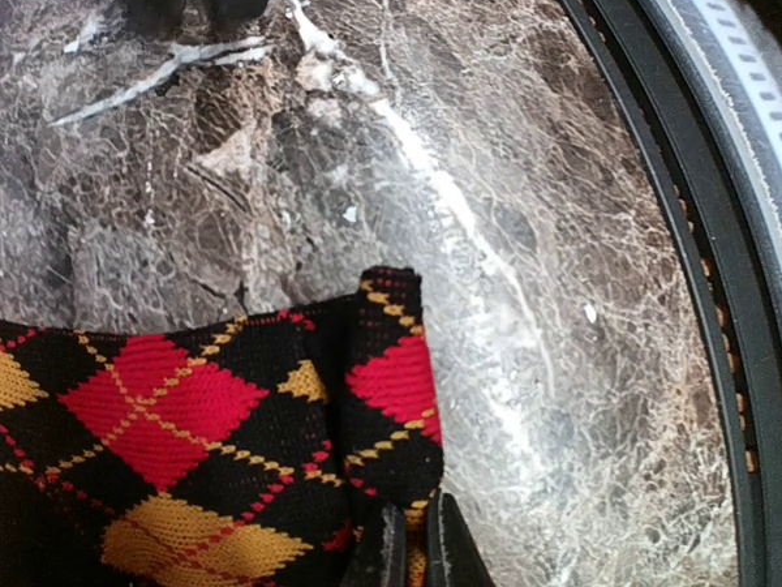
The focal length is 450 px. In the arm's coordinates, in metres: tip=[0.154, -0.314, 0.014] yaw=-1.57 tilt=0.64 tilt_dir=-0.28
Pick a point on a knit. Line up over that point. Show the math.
Knit: at (227, 453)
Spot straight below the gripper: (417, 513)
Error right in the picture ≈ -0.041 m
Error up in the picture ≈ 0.016 m
Picture right, in the arm's axes = (cos(yaw), sin(yaw)) = (cos(-1.57), sin(-1.57)) = (0.001, -1.000)
Picture up, in the arm's axes = (-sin(yaw), cos(yaw)) = (1.000, 0.001)
Move = error right * picture right + error up * picture up = -0.041 * (0.001, -1.000) + 0.016 * (1.000, 0.001) = (0.016, 0.041) m
New position = tip + move = (0.154, -0.314) + (0.016, 0.041) = (0.170, -0.273) m
Distance to move = sqrt(0.016^2 + 0.041^2) = 0.044 m
Already lined up (within 0.02 m)? 0.044 >= 0.02, so no
